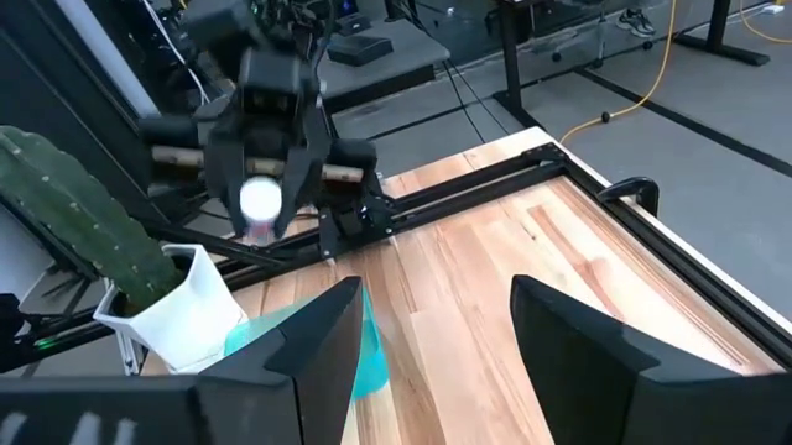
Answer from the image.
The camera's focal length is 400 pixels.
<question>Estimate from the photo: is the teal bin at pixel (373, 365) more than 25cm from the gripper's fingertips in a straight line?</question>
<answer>Yes</answer>
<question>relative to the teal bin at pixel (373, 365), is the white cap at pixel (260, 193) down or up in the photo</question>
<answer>Up</answer>
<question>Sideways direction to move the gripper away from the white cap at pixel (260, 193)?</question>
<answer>Right</answer>
